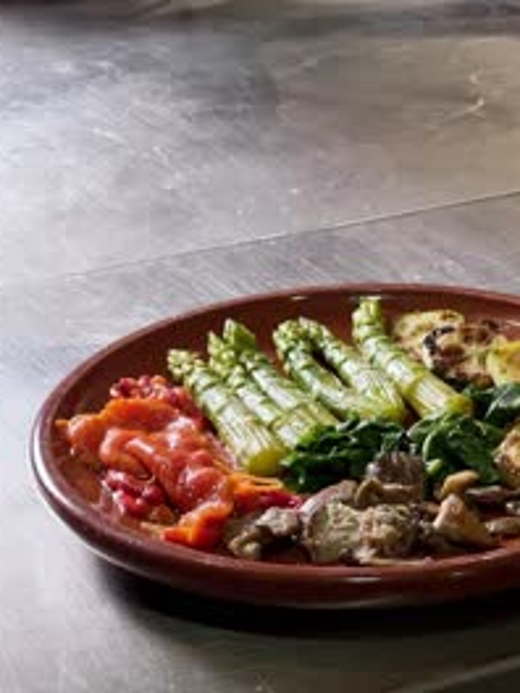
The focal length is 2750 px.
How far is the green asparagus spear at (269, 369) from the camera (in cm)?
127.2
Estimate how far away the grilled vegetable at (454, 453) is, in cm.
119.7
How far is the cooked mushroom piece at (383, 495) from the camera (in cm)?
116.1
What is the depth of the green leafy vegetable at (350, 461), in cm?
120.2
